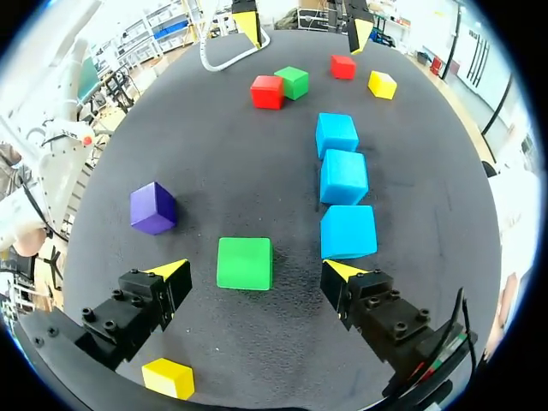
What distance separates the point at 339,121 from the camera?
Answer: 0.132 m
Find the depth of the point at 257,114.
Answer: 0.186 m
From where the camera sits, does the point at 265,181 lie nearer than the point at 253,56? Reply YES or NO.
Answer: YES
